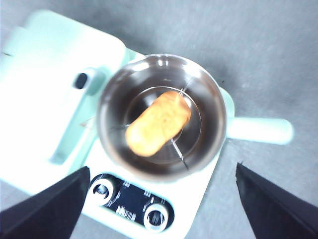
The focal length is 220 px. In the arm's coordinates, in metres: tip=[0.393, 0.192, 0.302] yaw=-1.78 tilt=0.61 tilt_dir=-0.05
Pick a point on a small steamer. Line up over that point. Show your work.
Small steamer: at (208, 99)
Where the gripper would land: (175, 172)
Error right in the picture ≈ 0.040 m
Error up in the picture ≈ 0.083 m
Picture right, in the arm's axes = (cos(yaw), sin(yaw)) = (cos(-1.78), sin(-1.78)) = (-0.208, -0.978)
Picture up, in the arm's axes = (-sin(yaw), cos(yaw)) = (0.978, -0.208)
Move = error right × picture right + error up × picture up = 0.040 × (-0.208, -0.978) + 0.083 × (0.978, -0.208) = (0.073, -0.056) m
New position = tip + move = (0.393, 0.192) + (0.073, -0.056) = (0.466, 0.136) m
Distance to move = √(0.073² + (-0.056)²) = 0.092 m
Lined up already (within 0.02 m)? 0.092 ≥ 0.02, so no
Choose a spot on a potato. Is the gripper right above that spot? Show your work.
Potato: at (158, 122)
Where the gripper would land: (175, 172)
Error right in the picture ≈ -0.019 m
Error up in the picture ≈ 0.056 m
Picture right, in the arm's axes = (cos(yaw), sin(yaw)) = (cos(-1.78), sin(-1.78)) = (-0.208, -0.978)
Picture up, in the arm's axes = (-sin(yaw), cos(yaw)) = (0.978, -0.208)
Move = error right × picture right + error up × picture up = -0.019 × (-0.208, -0.978) + 0.056 × (0.978, -0.208) = (0.059, 0.007) m
New position = tip + move = (0.393, 0.192) + (0.059, 0.007) = (0.452, 0.199) m
Distance to move = √(0.059² + 0.007²) = 0.059 m
Lined up (within 0.02 m)? 0.059 ≥ 0.02, so no
